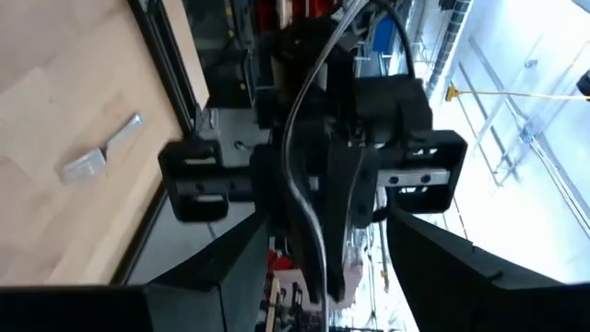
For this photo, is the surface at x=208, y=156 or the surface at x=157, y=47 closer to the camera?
the surface at x=208, y=156
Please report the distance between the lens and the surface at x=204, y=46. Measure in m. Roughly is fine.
2.37 m
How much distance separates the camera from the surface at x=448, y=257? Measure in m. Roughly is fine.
0.07 m
